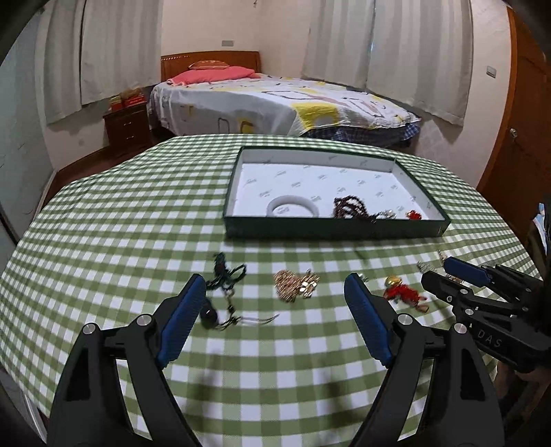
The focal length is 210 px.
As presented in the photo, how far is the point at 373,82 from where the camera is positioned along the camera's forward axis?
4.710 feet

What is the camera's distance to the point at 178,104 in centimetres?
118.8

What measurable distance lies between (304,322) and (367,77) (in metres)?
2.059

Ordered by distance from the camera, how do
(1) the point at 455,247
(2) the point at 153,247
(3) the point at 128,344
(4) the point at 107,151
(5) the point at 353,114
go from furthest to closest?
1. (4) the point at 107,151
2. (5) the point at 353,114
3. (1) the point at 455,247
4. (2) the point at 153,247
5. (3) the point at 128,344

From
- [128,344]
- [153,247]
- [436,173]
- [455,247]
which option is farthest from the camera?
[436,173]

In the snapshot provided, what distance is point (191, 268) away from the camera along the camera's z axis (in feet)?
0.685

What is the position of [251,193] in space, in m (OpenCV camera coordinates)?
(-0.036, -0.043, 0.318)

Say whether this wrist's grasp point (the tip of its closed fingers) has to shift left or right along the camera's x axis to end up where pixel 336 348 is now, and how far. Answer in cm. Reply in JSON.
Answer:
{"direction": "right", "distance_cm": 5.2}

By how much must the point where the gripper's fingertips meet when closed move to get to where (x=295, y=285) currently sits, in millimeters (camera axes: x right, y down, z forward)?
(20, 26, 68)

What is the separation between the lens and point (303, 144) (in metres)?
0.540

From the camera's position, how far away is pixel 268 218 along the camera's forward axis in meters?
0.223

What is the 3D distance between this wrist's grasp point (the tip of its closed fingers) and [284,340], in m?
0.071

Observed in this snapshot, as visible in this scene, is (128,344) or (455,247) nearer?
(128,344)

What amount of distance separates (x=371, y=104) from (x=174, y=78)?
1.860 meters

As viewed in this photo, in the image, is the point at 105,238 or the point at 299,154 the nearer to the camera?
the point at 105,238

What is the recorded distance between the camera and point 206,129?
99.6 cm

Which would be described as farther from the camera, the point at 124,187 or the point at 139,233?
the point at 124,187

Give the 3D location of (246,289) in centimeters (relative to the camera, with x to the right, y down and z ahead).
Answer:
(-2.8, 6.5, 19.5)

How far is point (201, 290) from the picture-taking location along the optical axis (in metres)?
0.107

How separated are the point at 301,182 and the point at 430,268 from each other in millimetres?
243

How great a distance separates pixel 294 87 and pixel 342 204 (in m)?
1.156

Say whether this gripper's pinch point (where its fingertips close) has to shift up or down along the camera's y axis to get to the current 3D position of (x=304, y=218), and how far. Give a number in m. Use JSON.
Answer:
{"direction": "up", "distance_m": 0.038}

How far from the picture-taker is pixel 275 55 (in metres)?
2.099

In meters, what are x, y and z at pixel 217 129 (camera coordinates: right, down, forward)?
(-0.274, -0.437, 0.909)

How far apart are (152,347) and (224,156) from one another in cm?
43.1

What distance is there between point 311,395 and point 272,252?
15.4 cm

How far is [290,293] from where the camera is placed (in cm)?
19.0
